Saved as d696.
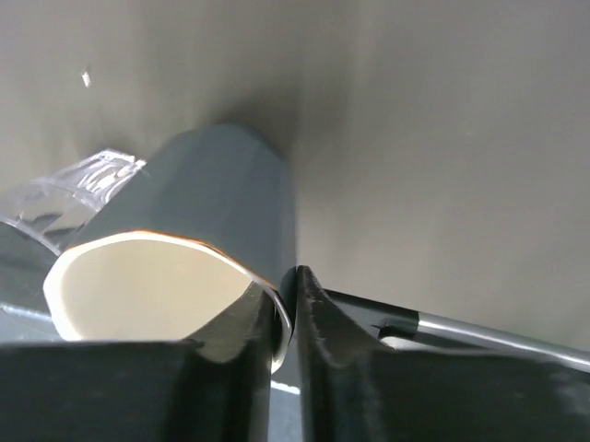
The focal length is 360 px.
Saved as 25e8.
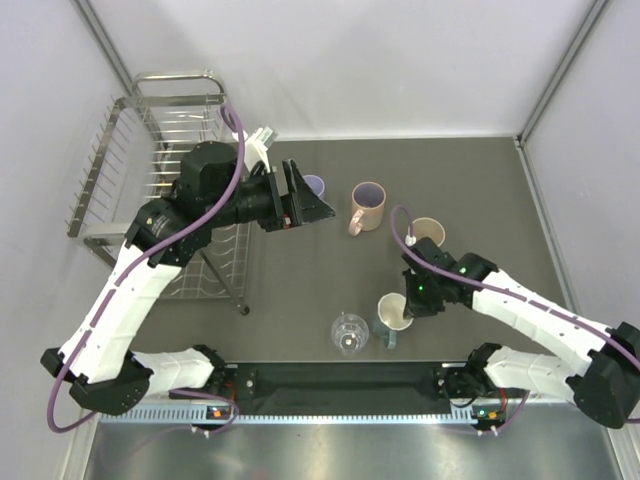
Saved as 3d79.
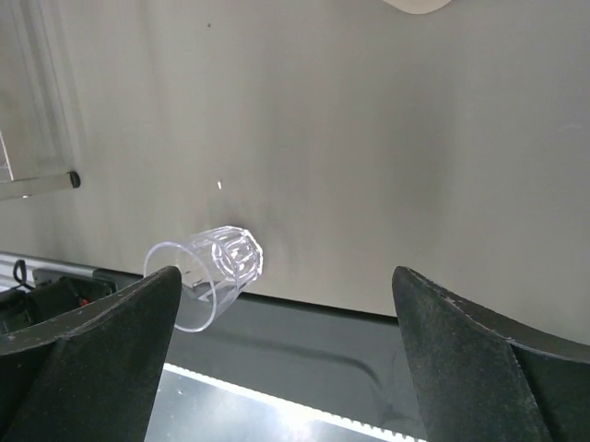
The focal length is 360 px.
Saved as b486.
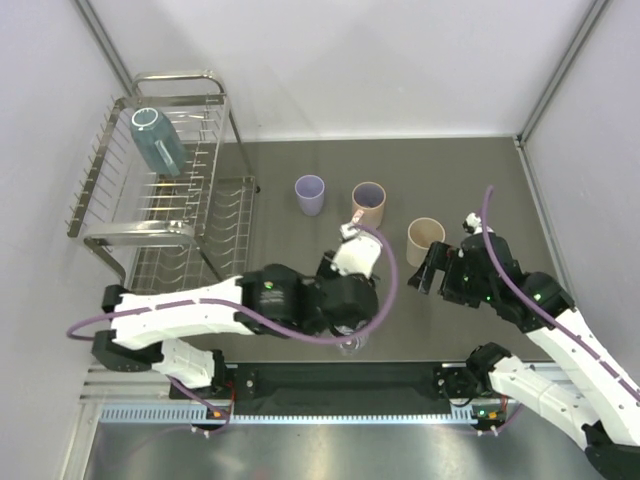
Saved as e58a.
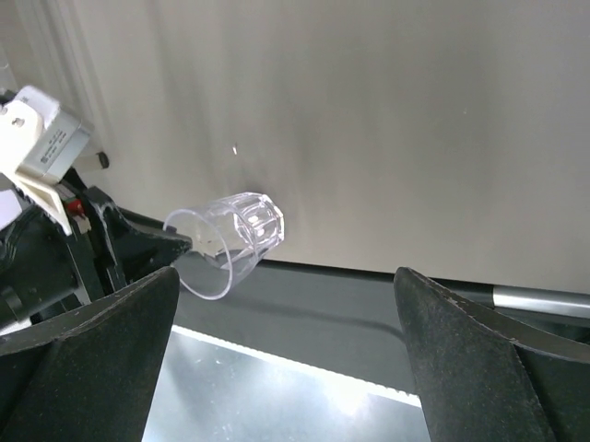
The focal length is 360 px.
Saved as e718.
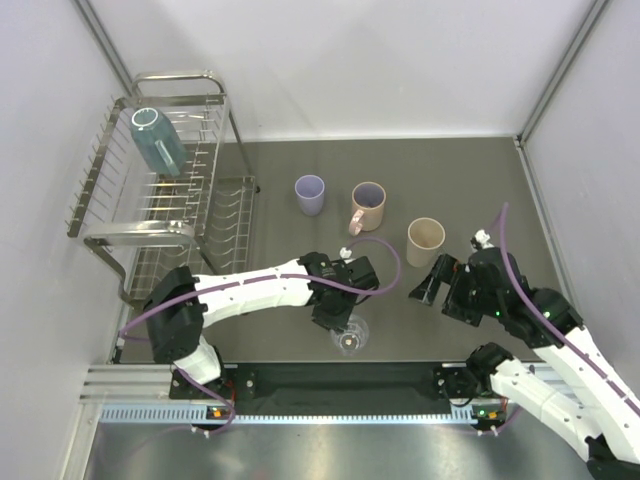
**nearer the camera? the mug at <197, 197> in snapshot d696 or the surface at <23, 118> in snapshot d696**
the mug at <197, 197> in snapshot d696

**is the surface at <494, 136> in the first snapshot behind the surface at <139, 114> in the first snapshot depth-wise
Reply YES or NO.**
NO

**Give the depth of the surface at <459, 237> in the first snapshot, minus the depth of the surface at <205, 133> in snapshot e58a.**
-17 cm

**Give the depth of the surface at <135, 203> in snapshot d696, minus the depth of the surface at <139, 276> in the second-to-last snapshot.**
-17 cm

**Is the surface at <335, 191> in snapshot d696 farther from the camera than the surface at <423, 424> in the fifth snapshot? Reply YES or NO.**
NO

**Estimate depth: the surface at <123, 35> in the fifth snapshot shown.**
40 cm

